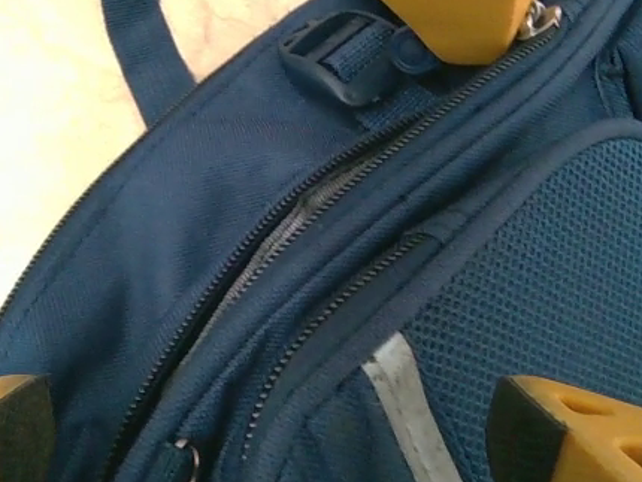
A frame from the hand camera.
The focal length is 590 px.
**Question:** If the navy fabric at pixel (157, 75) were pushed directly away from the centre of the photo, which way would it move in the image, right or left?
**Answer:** left

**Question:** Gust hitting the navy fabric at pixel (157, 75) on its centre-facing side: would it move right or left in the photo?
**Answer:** left

